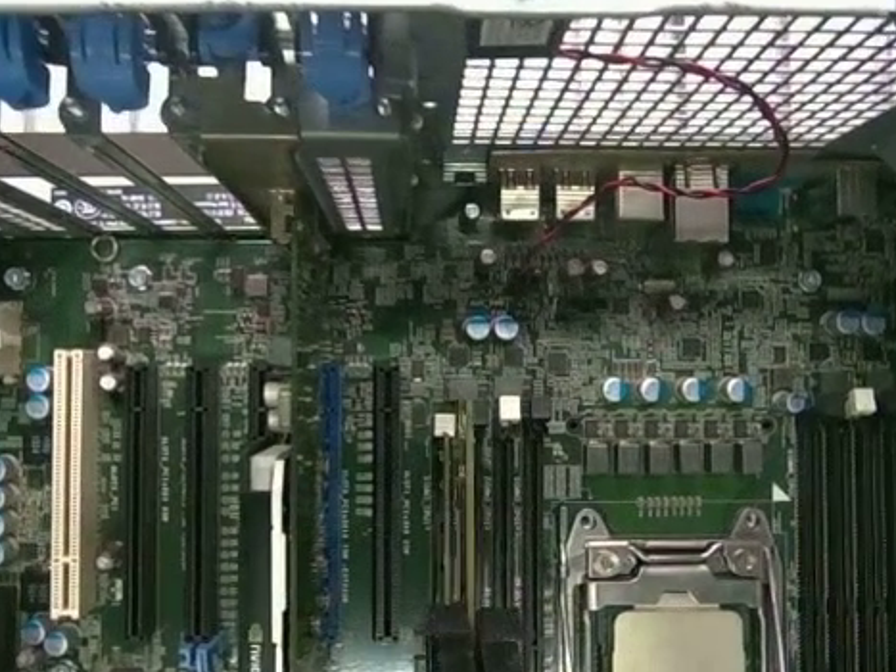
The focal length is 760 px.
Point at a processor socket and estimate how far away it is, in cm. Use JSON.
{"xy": [676, 615], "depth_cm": 24.8}
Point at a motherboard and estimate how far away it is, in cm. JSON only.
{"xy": [676, 319], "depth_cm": 25.9}
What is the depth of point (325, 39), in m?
0.133
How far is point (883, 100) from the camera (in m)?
0.187
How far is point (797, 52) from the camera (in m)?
0.158
